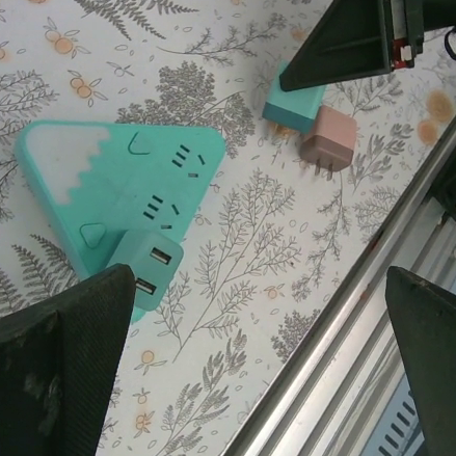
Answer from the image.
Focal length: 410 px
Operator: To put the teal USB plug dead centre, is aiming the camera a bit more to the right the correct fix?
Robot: No.
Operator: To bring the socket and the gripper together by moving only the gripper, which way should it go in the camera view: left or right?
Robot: Left.
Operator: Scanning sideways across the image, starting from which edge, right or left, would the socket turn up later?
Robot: Right.
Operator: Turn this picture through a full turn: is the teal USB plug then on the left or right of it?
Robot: Left.
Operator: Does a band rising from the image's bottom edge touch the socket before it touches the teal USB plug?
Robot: No.
